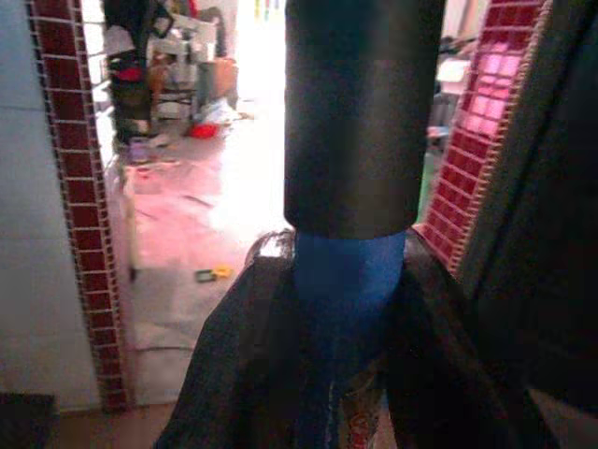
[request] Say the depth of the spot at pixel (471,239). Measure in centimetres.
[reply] Roughly 107.9 cm
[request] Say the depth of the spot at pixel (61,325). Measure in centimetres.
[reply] Roughly 81.9 cm
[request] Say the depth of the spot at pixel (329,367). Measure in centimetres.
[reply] Roughly 7.3 cm
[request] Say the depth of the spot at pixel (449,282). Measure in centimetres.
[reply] Roughly 7.1 cm
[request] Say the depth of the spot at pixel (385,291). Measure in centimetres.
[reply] Roughly 6.8 cm
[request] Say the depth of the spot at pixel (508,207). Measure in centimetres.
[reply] Roughly 103.6 cm
